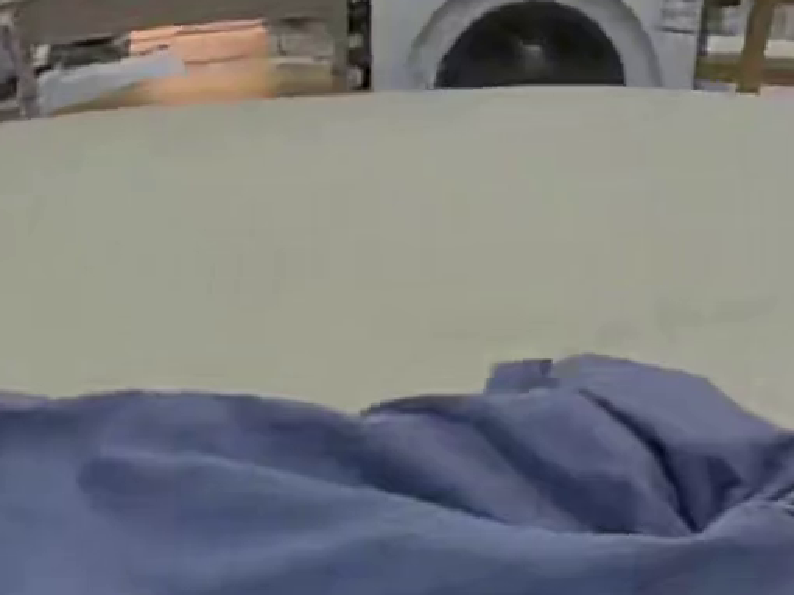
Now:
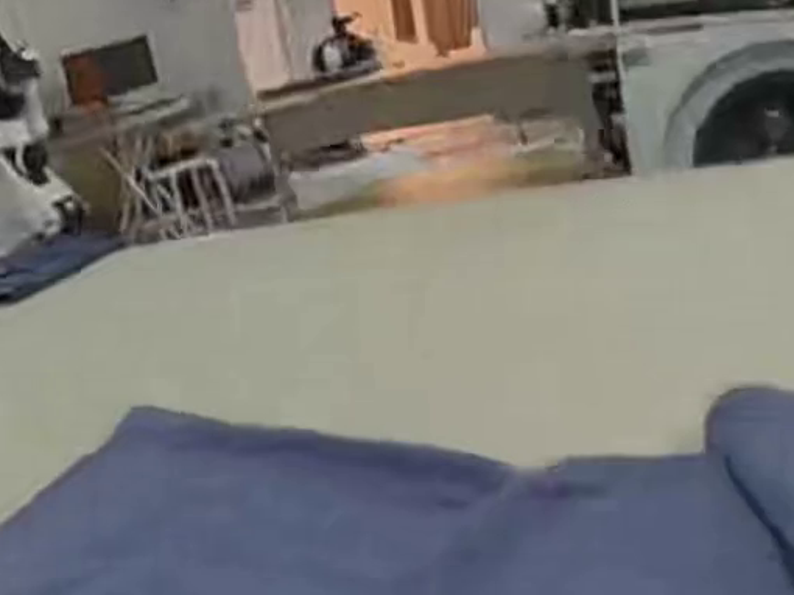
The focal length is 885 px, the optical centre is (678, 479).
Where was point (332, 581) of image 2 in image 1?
out of view
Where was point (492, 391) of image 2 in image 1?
[136, 303]
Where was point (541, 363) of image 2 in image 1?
[193, 276]
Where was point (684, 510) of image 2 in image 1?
[268, 433]
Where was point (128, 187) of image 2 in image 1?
out of view
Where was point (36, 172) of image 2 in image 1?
out of view
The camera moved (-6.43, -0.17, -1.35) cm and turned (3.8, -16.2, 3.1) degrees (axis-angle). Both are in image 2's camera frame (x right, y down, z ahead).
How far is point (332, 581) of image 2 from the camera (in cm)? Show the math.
Match in image 1: out of view, so can't triangulate
Depth: about 34.9 cm
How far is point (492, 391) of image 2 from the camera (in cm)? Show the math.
Match in image 1: (136, 303)
Lens distortion: too large to triangulate
Depth: about 52.2 cm
